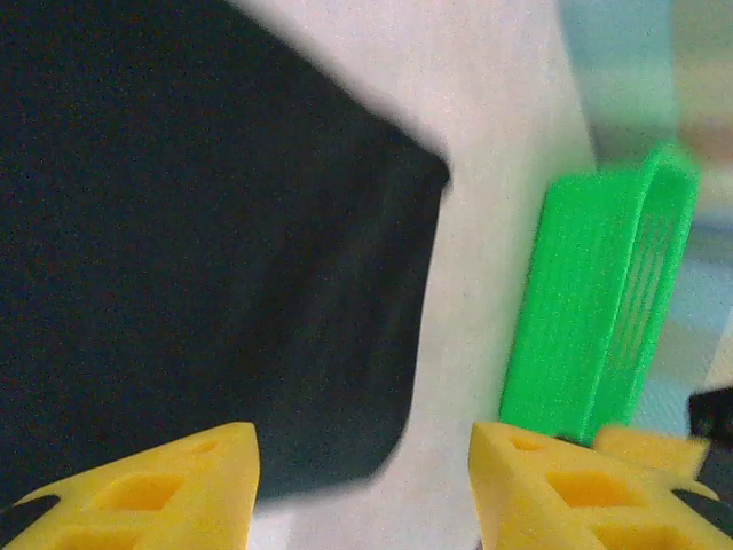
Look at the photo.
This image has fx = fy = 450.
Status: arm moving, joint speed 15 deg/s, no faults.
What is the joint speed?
The joint speed is 15 deg/s.

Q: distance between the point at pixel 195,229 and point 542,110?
0.35m

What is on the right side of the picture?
It is a plastic basket or bin with slotted sides.

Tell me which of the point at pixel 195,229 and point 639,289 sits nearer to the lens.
the point at pixel 195,229

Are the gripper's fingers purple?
No, the gripper's fingers are yellow.

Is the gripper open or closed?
The gripper is open.

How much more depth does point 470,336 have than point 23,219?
0.27m

